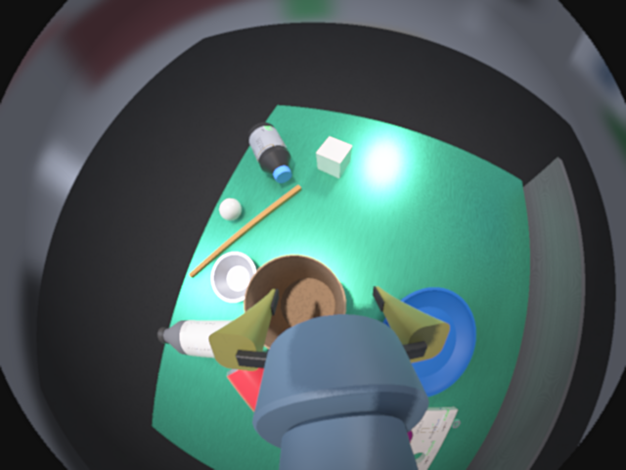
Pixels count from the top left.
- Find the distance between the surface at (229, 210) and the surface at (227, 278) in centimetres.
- Approximately 11.6 centimeters.
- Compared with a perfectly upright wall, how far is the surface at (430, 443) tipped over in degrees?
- Approximately 90 degrees.
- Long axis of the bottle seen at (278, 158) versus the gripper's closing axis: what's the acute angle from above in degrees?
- Approximately 65 degrees.
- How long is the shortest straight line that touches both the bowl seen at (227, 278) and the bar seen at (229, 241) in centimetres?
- Approximately 2.5 centimeters.
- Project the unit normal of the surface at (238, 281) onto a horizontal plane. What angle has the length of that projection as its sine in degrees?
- Approximately 0 degrees.
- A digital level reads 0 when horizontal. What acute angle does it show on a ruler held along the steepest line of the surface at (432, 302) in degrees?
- Approximately 29 degrees.
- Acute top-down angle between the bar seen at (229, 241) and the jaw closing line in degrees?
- Approximately 38 degrees.
